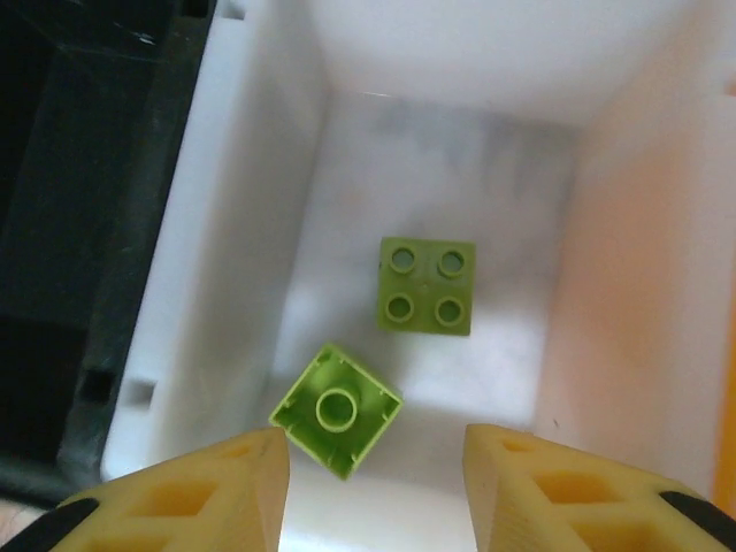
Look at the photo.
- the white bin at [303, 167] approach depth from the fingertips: 0.092m
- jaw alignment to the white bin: 0.025m to the left, 0.039m up
